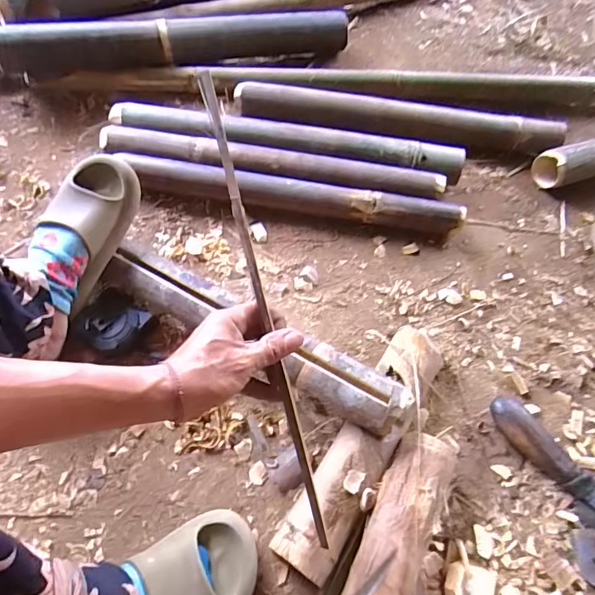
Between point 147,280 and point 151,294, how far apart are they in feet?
0.06

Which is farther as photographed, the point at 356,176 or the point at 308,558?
the point at 356,176

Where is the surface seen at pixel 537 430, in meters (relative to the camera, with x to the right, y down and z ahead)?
(0.295, 0.164, 0.551)

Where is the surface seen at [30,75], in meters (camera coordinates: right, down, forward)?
(-0.482, -0.401, 0.807)

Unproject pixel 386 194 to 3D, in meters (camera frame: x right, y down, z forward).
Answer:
(0.139, -0.161, 0.700)

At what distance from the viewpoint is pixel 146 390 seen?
0.33m

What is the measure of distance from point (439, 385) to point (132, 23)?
0.80 metres

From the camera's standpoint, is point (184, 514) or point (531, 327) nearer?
point (184, 514)

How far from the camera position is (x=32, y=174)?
0.74m

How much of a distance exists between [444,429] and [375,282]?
228 millimetres

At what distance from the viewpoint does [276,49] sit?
0.91 metres

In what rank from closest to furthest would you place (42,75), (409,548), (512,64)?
(409,548)
(42,75)
(512,64)

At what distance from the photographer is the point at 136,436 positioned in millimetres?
554

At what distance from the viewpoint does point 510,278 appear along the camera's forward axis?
69.8cm

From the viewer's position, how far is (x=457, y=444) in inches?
22.44

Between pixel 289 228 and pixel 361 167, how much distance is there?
151 mm

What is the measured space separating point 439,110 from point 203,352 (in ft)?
2.19

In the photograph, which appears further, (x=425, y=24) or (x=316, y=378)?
(x=425, y=24)

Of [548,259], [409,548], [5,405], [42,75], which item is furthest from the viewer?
[42,75]

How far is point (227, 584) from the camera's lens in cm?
46.4

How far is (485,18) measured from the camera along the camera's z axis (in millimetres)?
1041

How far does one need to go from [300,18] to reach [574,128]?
1.911ft

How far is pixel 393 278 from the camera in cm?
67.9
